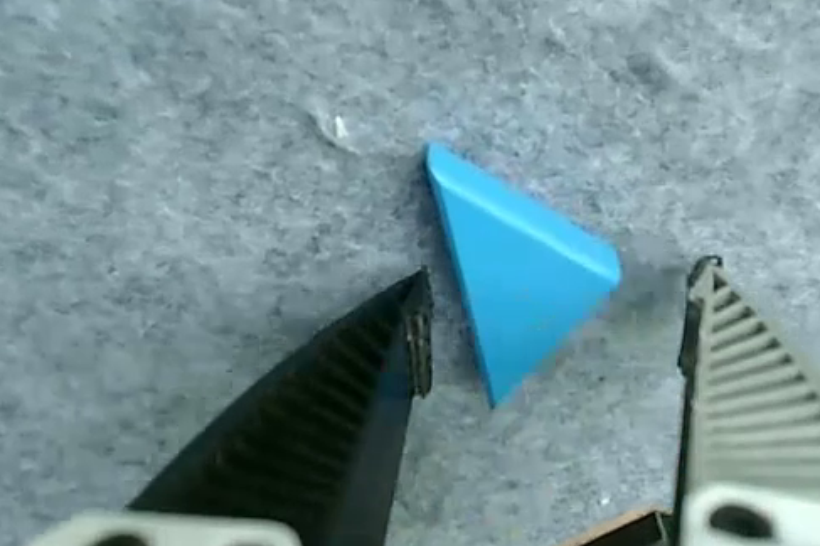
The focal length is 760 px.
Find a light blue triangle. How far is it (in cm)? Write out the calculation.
Position in the image: (516, 270)
Endpoints: (457, 276), (599, 237)
Apparent span = sqrt((599 - 457)^2 + (276 - 237)^2) = 147 px
Physical span: about 2.4 cm
Distance from the camera = focal length * physical span / apparent span = 760 * 2.4 / 147 = 12.4 cm
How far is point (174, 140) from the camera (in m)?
0.110
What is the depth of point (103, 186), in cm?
11.4
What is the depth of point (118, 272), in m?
0.122
